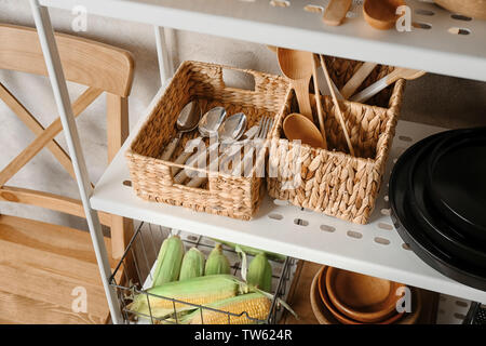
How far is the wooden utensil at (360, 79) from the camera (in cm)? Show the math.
Opposite edges: (371, 62), (343, 97)
Actual size parallel to the image plane ≈ 8.5 cm
Size in pixels = √((371 - 343)² + (97 - 62)²) = 45 px
Focal length ≈ 480 px
Depth = focal length · actual size / size in pixels = 480 · 8.5 / 45 = 90.7 cm
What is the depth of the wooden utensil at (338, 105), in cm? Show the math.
Opposite edges: (321, 54), (354, 155)
Actual size parallel to the image plane ≈ 18.6 cm
Size in pixels = √((354 - 321)² + (155 - 54)²) = 106 px
Depth = focal length · actual size / size in pixels = 480 · 18.6 / 106 = 84.2 cm
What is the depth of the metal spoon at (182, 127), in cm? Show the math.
Opposite edges: (196, 100), (169, 160)
Actual size parallel to the image plane ≈ 14.1 cm
Size in pixels = √((196 - 169)² + (160 - 100)²) = 66 px
Depth = focal length · actual size / size in pixels = 480 · 14.1 / 66 = 102.5 cm
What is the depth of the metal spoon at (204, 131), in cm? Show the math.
Opposite edges: (219, 106), (177, 175)
Actual size parallel to the image plane ≈ 16.9 cm
Size in pixels = √((219 - 177)² + (175 - 106)²) = 81 px
Depth = focal length · actual size / size in pixels = 480 · 16.9 / 81 = 100.1 cm
